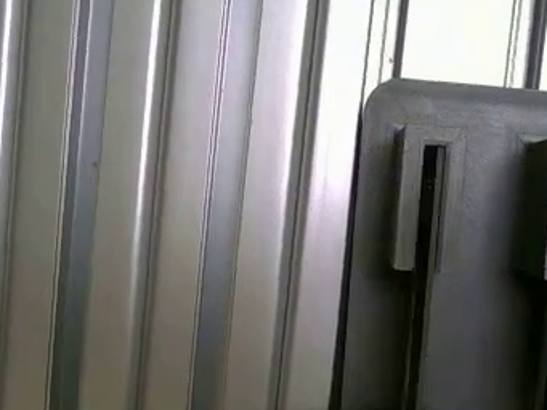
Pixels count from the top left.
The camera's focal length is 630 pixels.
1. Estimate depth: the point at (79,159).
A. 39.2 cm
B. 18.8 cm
B. 18.8 cm
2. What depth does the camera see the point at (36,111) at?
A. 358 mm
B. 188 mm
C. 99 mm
B. 188 mm
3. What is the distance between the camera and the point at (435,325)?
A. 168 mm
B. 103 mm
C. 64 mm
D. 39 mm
A. 168 mm
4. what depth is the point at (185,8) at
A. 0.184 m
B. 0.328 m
A. 0.184 m
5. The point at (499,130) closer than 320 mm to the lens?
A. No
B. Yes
B. Yes
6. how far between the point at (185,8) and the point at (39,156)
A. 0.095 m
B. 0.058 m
B. 0.058 m
